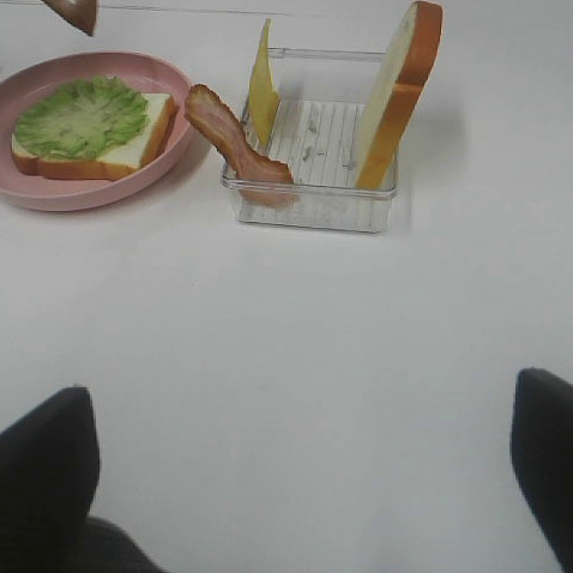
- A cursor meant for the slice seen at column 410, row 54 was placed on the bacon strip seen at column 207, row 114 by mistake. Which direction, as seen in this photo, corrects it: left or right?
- right
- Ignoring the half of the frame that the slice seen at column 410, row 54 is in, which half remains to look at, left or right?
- left
